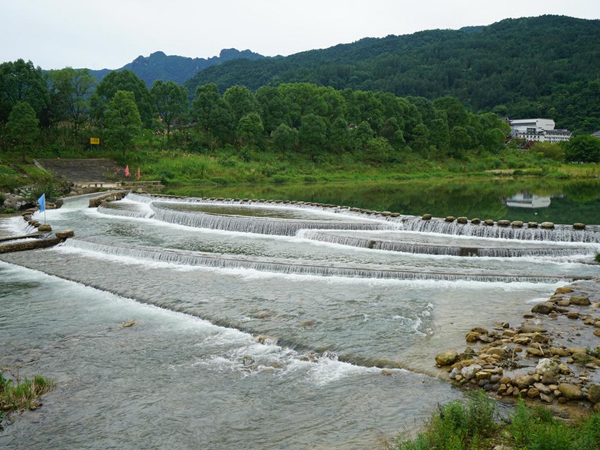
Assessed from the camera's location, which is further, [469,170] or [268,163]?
[469,170]

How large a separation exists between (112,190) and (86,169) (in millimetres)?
6538

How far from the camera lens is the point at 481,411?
6167 millimetres

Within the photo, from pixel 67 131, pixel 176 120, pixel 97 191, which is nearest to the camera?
pixel 97 191

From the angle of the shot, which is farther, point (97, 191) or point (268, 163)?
point (268, 163)

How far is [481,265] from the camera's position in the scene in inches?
621

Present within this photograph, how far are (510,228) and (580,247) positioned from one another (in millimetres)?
3094

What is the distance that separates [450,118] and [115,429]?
256 ft

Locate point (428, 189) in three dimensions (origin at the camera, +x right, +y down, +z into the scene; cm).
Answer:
(1199, -335, 4426)

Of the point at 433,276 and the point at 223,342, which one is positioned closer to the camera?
the point at 223,342

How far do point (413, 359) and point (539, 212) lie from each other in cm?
2309

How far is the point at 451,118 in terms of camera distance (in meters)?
77.2

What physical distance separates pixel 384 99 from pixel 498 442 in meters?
70.2

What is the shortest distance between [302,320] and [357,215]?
1591cm

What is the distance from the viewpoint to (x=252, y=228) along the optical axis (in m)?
22.5

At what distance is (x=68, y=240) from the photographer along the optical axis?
19755mm

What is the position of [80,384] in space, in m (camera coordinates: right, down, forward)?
(-3.70, 2.69, 7.96)

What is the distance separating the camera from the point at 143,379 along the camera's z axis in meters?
8.15

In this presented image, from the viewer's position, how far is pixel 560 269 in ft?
50.0

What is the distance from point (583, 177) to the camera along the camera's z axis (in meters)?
61.1

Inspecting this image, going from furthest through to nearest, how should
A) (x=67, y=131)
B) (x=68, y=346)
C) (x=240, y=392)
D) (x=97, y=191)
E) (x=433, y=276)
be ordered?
(x=67, y=131) > (x=97, y=191) > (x=433, y=276) > (x=68, y=346) > (x=240, y=392)

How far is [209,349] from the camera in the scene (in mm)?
9311

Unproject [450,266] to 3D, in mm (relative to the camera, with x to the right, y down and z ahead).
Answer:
(4935, 1364, 15537)
